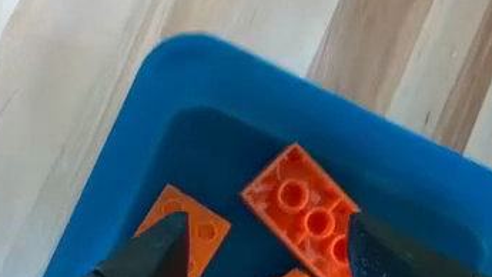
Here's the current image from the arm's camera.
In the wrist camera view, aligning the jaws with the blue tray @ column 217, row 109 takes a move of 1.8 cm to the left and 0.4 cm up.
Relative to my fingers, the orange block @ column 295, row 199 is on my right.
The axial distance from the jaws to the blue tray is 10.6 cm.
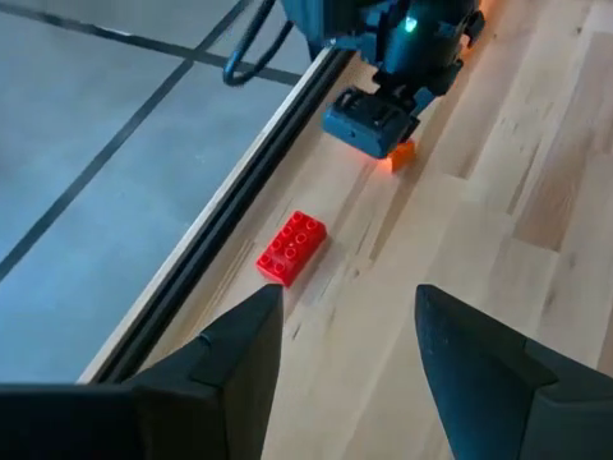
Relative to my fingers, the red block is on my left.
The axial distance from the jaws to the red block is 23.5 cm.
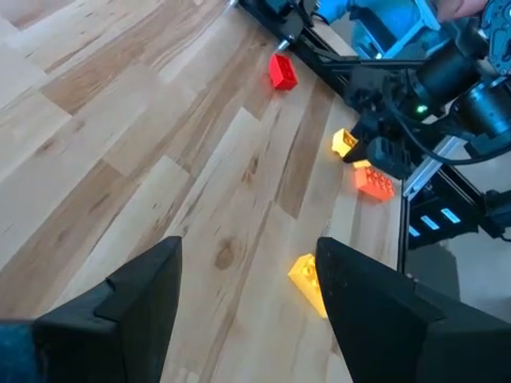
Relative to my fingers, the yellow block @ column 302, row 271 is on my right.
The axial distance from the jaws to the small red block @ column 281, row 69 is 43.6 cm.
